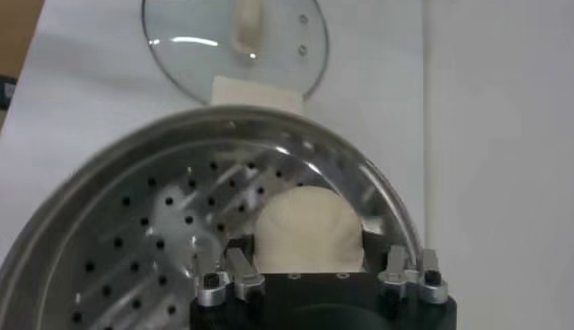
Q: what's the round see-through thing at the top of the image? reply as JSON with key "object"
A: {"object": "glass lid"}
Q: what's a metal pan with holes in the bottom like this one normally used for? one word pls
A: Steaming
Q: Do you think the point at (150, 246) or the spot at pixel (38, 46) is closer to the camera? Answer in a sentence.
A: Between the point at (150, 246) and the spot at pixel (38, 46), the one that comes first in depth is the point at (150, 246).
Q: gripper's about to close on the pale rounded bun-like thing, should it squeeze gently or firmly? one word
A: Gently
